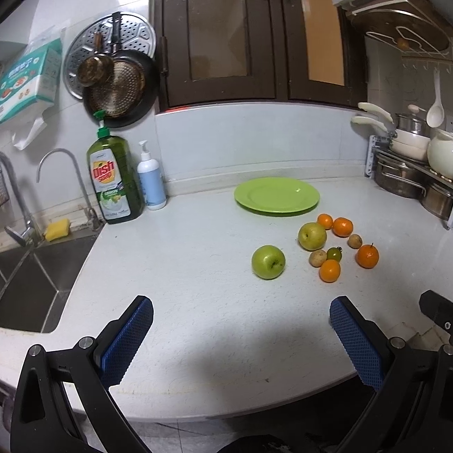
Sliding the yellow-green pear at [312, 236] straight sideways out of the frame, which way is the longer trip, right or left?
Left
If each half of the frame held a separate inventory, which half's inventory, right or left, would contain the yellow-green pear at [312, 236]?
Right
